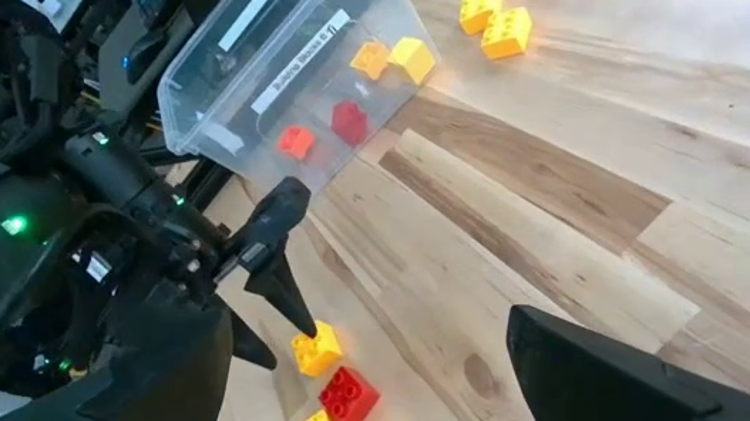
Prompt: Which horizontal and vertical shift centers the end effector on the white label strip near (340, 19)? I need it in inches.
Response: You'd go 0.1 in to the left and 3.8 in up.

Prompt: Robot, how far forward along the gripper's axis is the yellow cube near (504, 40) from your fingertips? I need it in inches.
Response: Close to 12.6 in.

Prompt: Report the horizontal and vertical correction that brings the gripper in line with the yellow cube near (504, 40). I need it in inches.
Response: Correction is 5.2 in to the right and 3.2 in up.

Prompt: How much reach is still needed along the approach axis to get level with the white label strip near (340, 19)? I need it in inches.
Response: 12.6 in in the pointing direction.

